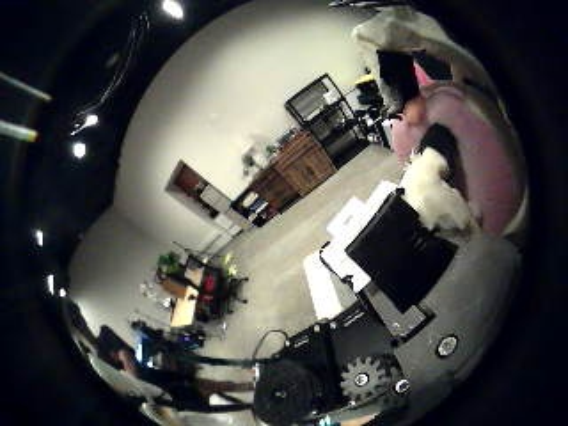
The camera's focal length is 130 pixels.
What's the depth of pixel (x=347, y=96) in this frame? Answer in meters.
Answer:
1.856
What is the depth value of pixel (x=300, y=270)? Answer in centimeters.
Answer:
149.9
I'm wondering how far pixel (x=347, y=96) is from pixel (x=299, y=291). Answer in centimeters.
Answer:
323.1
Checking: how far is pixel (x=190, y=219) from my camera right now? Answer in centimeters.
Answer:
287.8
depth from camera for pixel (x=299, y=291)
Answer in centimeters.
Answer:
132.4
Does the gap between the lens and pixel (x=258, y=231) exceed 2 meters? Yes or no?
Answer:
Yes.
